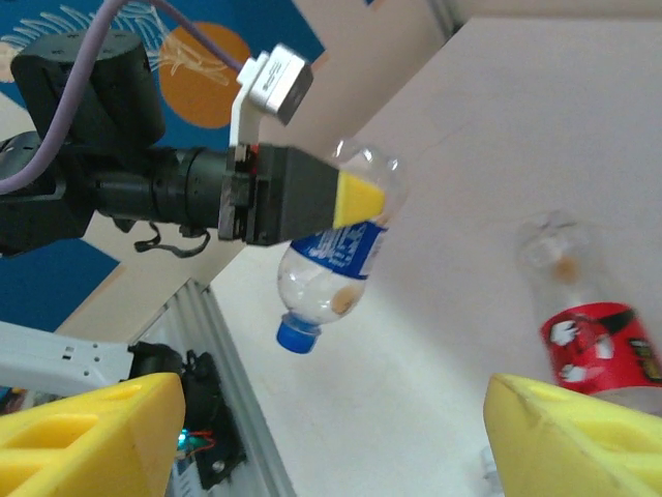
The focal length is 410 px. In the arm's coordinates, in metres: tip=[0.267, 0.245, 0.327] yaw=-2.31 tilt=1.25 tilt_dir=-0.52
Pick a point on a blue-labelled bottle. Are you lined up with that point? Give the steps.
Blue-labelled bottle: at (329, 259)
Spot straight below the gripper: below the image
Gap right in the image ~ -0.066 m
Gap up in the image ~ 0.138 m
Image right, in the arm's axes = (cos(yaw), sin(yaw)) = (cos(-2.31), sin(-2.31)) = (-0.674, -0.739)
Image up, in the arm's axes = (-sin(yaw), cos(yaw)) = (0.739, -0.674)
Move = gap right * image right + gap up * image up = -0.066 * (-0.674, -0.739) + 0.138 * (0.739, -0.674) = (0.146, -0.044) m
New position = tip + move = (0.267, 0.245) + (0.146, -0.044) = (0.413, 0.201) m
Length of the move = sqrt(0.146**2 + (-0.044)**2) = 0.152 m
Lined up (within 0.02 m)? 0.152 >= 0.02, so no
